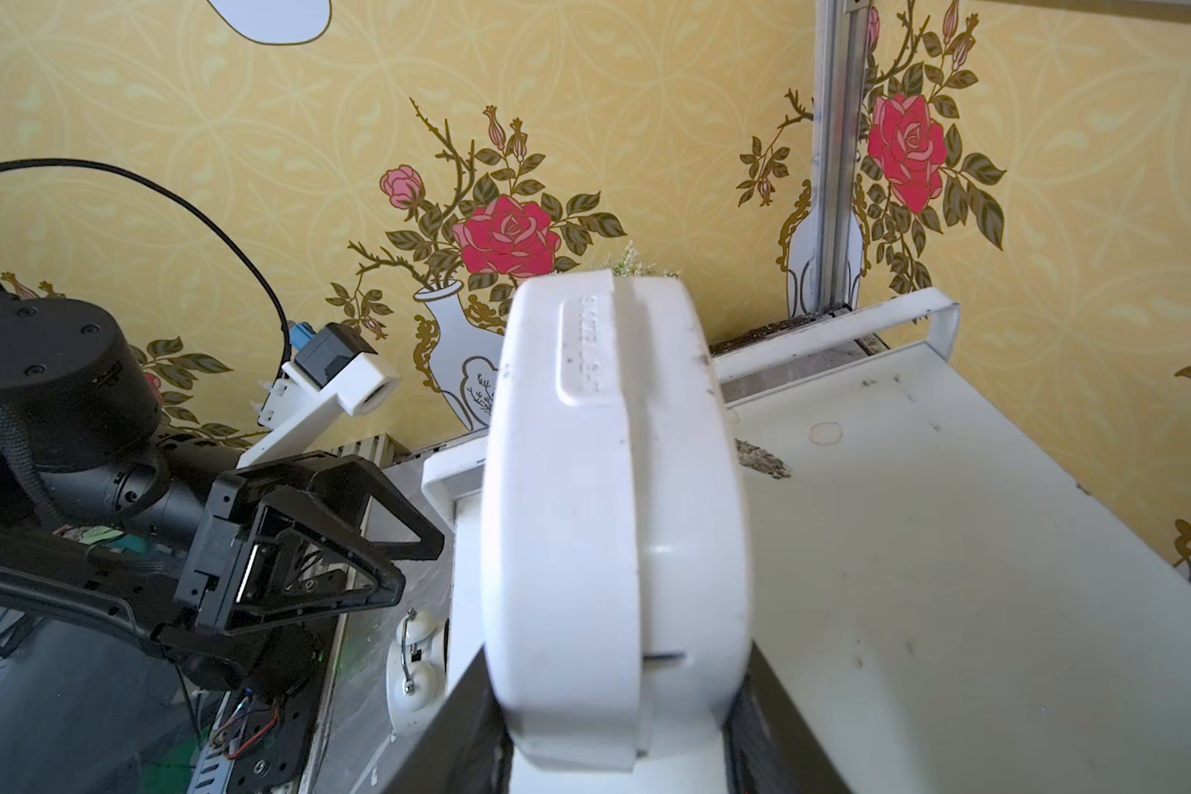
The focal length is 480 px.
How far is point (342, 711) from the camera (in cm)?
47.7
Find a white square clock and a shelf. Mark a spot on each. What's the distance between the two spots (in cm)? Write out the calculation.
White square clock: at (614, 524), depth ~ 6.7 cm
Shelf: at (948, 540), depth ~ 14.1 cm
Gap in the image plane ~ 10.2 cm
Depth gap = 14.1 - 6.7 = 7.4 cm
Straight-line distance = sqrt(gap in the image plane**2 + depth gap**2) = sqrt(10.2**2 + 7.4**2) = 12.6 cm
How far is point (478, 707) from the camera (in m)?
0.07
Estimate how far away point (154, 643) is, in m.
0.40
